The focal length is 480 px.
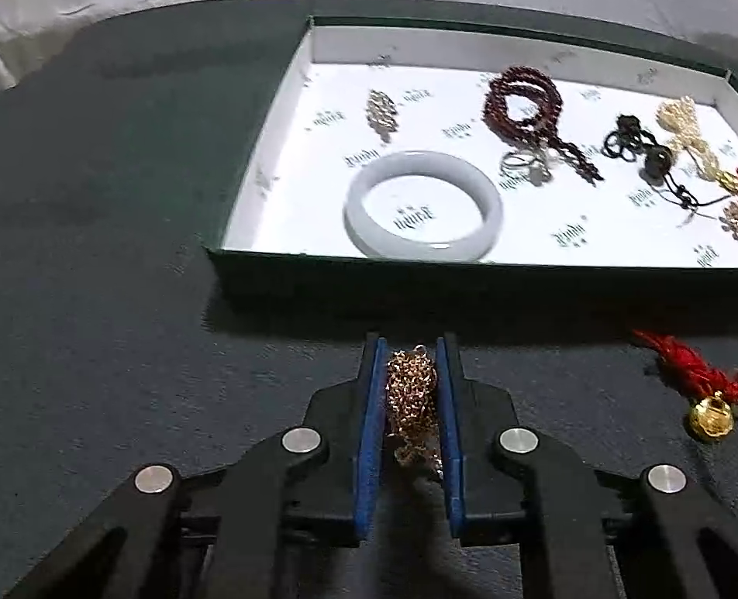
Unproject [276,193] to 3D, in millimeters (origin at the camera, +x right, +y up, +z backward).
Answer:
(-44, 49, -217)

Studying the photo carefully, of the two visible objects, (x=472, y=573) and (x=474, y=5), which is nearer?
(x=472, y=573)

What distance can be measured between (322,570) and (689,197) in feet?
0.818

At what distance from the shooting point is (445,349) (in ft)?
0.364

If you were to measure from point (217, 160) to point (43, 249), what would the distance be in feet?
0.341

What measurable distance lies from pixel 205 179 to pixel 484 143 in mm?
148

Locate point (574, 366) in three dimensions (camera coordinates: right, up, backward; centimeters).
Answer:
(7.5, -2.7, -16.5)

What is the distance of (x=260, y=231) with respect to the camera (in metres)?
0.203

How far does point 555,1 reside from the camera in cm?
41.4

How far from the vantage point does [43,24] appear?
463 mm

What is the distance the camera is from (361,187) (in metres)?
0.211

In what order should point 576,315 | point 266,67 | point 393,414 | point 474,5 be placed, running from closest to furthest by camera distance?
point 393,414 < point 576,315 < point 266,67 < point 474,5

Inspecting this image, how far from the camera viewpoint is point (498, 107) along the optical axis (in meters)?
0.251

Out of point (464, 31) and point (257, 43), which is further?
point (257, 43)

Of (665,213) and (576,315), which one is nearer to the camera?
(576,315)

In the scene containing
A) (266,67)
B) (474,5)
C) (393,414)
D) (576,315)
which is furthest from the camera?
(474,5)

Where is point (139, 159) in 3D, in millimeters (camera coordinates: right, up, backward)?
(-129, 73, -237)

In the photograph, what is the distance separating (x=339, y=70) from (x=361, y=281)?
0.196 meters

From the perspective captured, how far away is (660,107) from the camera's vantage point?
0.264 meters

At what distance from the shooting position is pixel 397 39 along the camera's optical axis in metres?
0.281

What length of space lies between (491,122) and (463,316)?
0.446 ft

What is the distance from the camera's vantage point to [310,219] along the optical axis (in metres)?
0.208
